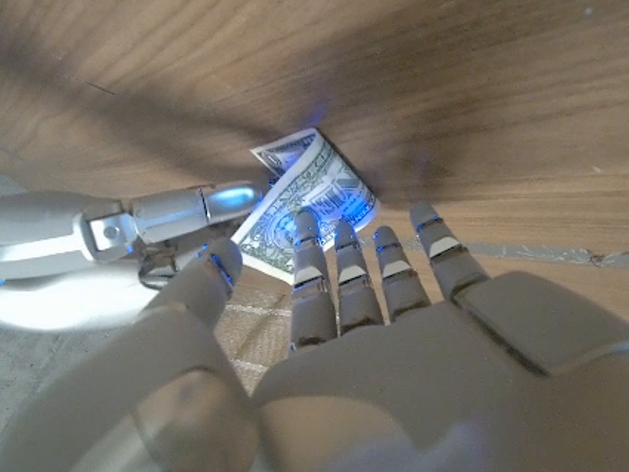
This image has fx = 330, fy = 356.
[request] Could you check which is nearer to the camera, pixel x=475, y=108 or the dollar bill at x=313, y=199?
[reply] Pixel x=475, y=108
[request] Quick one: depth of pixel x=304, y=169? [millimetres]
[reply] 176 mm
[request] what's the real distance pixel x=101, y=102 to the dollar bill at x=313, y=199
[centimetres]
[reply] 18.8 cm
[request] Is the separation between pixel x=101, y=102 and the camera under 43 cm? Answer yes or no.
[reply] Yes
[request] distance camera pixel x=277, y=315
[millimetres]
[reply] 705 mm
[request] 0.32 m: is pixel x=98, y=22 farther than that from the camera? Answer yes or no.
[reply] No
